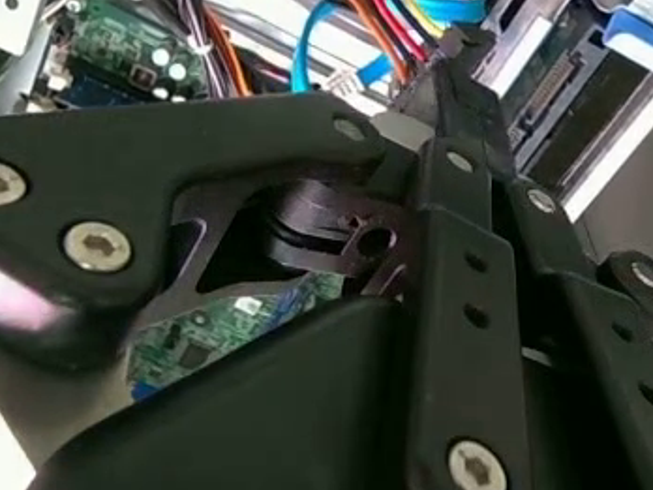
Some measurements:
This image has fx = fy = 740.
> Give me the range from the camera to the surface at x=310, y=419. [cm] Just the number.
7.3
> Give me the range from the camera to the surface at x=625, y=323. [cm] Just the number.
9.5
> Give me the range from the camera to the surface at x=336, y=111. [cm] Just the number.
11.5
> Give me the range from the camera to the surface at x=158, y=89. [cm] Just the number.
34.5
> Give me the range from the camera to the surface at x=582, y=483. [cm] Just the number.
7.9
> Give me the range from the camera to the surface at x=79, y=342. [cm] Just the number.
7.1
